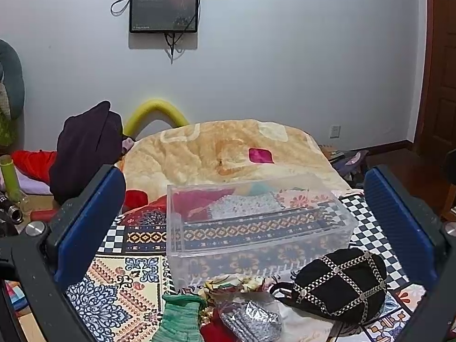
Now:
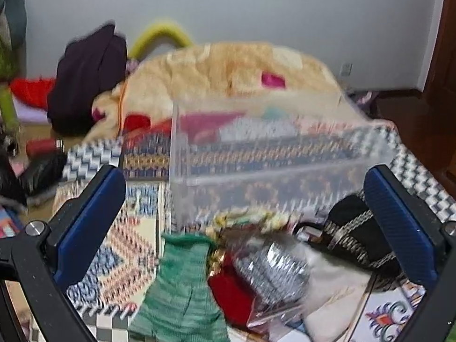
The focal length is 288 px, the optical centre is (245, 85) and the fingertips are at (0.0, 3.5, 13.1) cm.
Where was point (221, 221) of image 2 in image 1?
[209, 284]
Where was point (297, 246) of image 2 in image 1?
[273, 302]
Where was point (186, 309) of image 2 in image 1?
out of view
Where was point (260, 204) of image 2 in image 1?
[243, 271]
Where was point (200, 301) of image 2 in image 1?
out of view
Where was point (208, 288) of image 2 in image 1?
[200, 334]
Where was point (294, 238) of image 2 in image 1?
[271, 296]
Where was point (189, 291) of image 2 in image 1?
[185, 337]
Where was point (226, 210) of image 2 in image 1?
[215, 276]
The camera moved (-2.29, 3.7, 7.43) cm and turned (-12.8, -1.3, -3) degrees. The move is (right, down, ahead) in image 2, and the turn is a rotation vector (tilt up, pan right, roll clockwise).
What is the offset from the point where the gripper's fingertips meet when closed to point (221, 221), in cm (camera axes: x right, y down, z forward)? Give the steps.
In image 1: (209, 284)
Lens distortion: too large to triangulate
Depth ≈ 23.7 cm
Right of the camera ≈ -2.1 cm
Down from the camera ≈ 12.1 cm
Offset = (right, down, depth) - fingertips = (-2.1, 12.1, 23.7) - (0.0, 3.5, 13.1) = (-2.1, 8.6, 10.6) cm
Between the fingers? no
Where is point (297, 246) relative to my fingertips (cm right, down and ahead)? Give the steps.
In image 1: (273, 302)
Lens distortion: too large to triangulate
Depth ≈ 24.3 cm
Right of the camera ≈ 5.0 cm
Down from the camera ≈ 15.5 cm
Offset = (right, down, depth) - fingertips = (5.0, 15.5, 24.3) - (0.0, 3.5, 13.1) = (5.0, 12.0, 11.2) cm
Between the fingers? no
